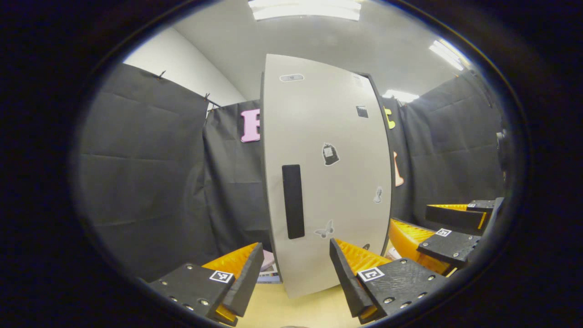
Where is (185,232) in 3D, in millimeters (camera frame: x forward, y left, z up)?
(664, 686, -492)

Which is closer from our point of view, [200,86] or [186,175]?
[186,175]

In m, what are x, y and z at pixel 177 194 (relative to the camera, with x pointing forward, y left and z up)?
(0.703, 0.720, -0.205)

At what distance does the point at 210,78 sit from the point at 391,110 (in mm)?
2144

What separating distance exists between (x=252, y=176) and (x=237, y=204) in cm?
25.6

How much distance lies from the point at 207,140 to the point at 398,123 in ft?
5.445

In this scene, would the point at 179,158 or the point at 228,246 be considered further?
the point at 228,246

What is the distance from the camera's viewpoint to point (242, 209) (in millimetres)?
927

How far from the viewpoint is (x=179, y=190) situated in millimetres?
726

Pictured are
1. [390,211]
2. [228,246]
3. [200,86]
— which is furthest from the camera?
[200,86]

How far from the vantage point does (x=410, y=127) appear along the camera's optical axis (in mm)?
950

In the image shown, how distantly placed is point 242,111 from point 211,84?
36.05 inches

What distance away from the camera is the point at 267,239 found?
873mm

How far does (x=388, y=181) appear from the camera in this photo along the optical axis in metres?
0.333

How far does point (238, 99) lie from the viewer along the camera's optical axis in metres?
2.186

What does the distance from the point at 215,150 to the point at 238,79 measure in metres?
1.775

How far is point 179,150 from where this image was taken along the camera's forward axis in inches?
30.25

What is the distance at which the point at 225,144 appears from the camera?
1033 mm

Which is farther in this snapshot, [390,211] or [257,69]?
[257,69]

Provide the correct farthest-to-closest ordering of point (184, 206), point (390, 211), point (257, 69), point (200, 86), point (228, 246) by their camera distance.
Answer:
point (257, 69)
point (200, 86)
point (228, 246)
point (184, 206)
point (390, 211)

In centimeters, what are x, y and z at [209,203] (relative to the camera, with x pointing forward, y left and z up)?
(91.9, 60.3, -31.8)

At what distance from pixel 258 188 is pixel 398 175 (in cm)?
106.0

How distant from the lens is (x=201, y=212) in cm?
84.5
